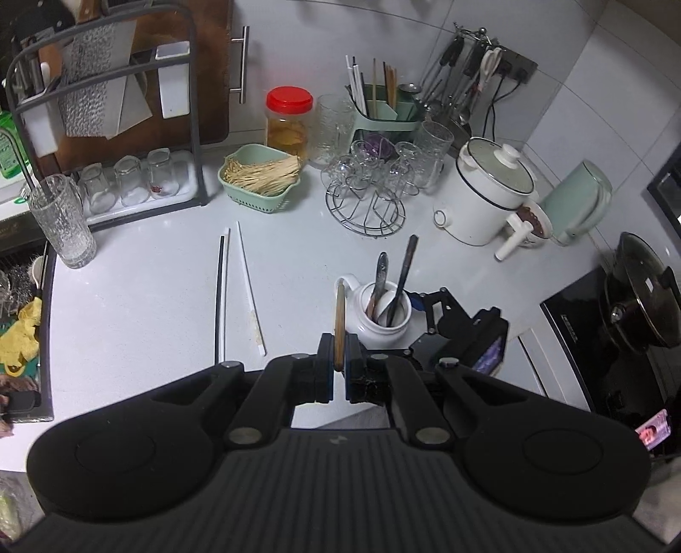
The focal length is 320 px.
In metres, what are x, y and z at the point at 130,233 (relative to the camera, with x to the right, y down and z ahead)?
(-0.384, -0.063, 0.496)

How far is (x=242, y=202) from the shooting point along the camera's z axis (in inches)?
22.48

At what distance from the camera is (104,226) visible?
0.480 metres

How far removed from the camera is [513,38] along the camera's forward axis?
0.613 meters

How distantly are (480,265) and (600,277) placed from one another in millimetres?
518

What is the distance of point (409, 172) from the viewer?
0.620m

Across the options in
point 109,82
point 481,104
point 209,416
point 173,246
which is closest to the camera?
point 209,416

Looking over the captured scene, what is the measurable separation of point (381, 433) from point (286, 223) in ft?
1.805

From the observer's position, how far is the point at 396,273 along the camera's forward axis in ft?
1.913

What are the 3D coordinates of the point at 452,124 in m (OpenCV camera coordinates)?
(0.284, -0.360, 0.715)

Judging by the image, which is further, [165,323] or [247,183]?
[247,183]

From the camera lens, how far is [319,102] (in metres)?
0.580

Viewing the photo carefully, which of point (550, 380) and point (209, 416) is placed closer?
point (209, 416)

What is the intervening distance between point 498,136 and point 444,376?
45.10 inches

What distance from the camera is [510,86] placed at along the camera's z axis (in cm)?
77.3

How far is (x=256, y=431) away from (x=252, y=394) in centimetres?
1.7

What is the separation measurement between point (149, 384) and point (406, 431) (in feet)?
1.439

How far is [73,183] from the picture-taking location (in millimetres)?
394

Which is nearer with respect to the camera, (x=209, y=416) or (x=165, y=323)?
(x=209, y=416)

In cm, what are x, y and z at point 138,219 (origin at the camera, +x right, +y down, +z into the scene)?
(-38.0, -9.2, 51.6)

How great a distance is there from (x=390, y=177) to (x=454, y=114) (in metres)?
0.289

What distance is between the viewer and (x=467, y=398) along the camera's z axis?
72 millimetres

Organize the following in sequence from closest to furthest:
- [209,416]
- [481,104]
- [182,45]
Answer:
[209,416]
[182,45]
[481,104]
